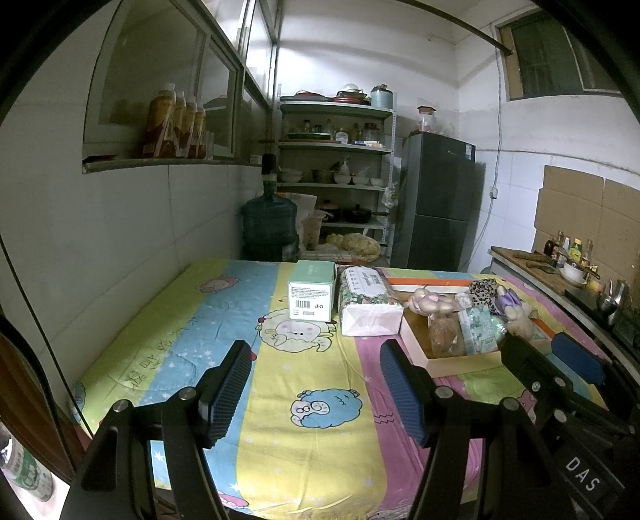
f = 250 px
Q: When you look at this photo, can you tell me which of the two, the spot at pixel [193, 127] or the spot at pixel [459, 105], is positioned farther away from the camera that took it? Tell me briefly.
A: The spot at pixel [459, 105], I'd say.
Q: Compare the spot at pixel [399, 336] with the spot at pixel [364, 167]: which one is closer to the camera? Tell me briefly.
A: The spot at pixel [399, 336] is nearer.
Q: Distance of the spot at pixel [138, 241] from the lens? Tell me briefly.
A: Maybe 0.37 m.
